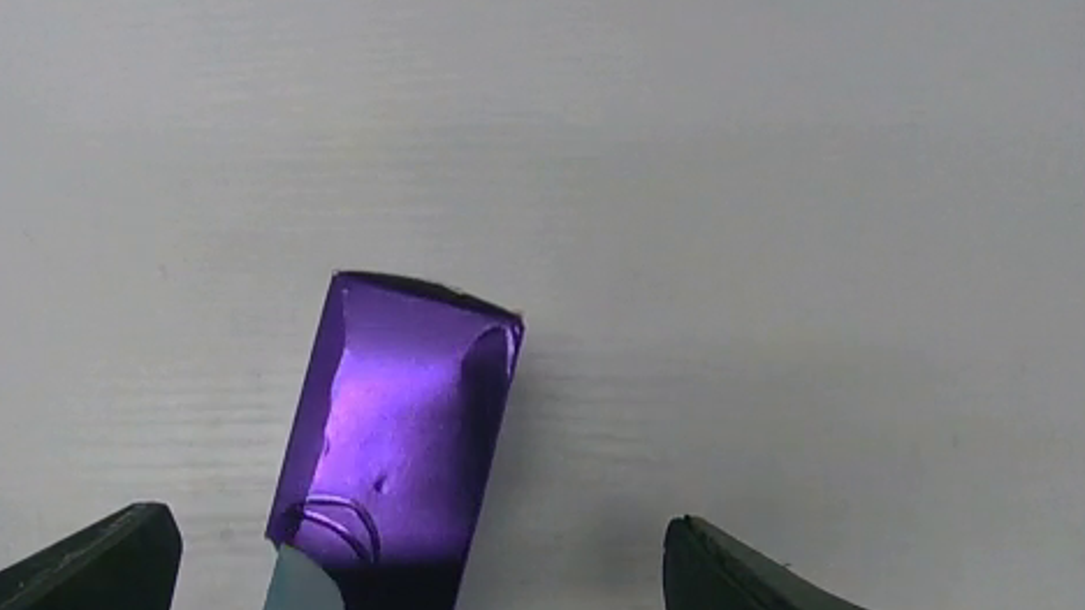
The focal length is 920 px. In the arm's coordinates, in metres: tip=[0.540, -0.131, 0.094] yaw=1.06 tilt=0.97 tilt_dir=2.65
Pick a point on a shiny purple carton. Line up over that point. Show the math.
Shiny purple carton: pixel (392, 441)
Where the gripper would land: (426, 531)
Gap right in the picture ≈ -0.007 m
Gap up in the picture ≈ 0.018 m
Picture right, in the arm's axes = (cos(yaw), sin(yaw)) = (cos(1.06), sin(1.06)) = (0.489, 0.872)
Picture up, in the arm's axes = (-sin(yaw), cos(yaw)) = (-0.872, 0.489)
Move = gap right · picture right + gap up · picture up = -0.007 · (0.489, 0.872) + 0.018 · (-0.872, 0.489) = (-0.019, 0.003) m
Goal = tip + move = (0.540, -0.131) + (-0.019, 0.003) = (0.521, -0.128) m
Distance to move = √((-0.019)² + 0.003²) = 0.019 m
Lined up to begin with (within 0.02 m)? 0.019 < 0.02, so yes
